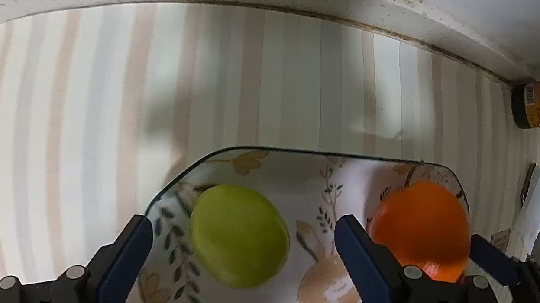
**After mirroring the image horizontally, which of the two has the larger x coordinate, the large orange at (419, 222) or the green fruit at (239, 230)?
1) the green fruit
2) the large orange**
1) the green fruit

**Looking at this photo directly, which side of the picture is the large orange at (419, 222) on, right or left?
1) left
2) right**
2) right

